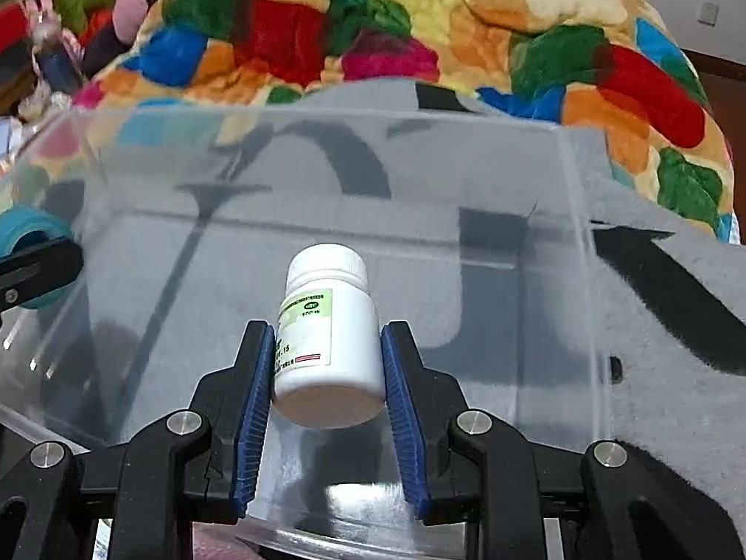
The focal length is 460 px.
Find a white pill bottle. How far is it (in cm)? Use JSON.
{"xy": [326, 337], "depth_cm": 11.0}
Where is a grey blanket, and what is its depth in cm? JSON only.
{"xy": [701, 326], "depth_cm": 16.1}
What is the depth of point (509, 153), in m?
0.176
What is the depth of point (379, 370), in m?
0.109
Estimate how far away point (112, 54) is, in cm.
87.7
